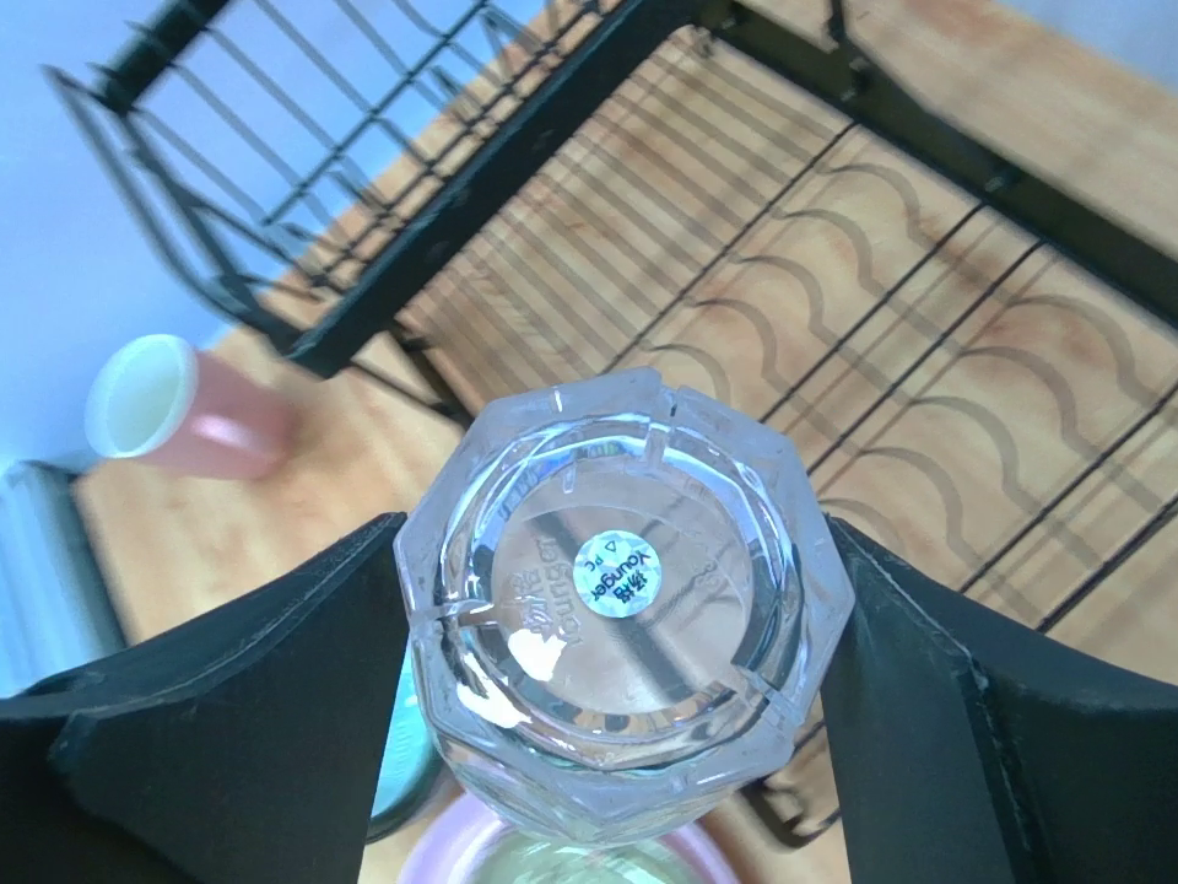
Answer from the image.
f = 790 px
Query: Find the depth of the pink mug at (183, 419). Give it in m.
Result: The depth is 0.479 m.
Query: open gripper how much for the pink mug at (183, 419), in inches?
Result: Close to 3.1 in.
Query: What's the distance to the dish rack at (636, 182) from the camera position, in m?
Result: Around 0.524 m.
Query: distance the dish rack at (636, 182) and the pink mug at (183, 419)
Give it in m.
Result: The distance is about 0.322 m.
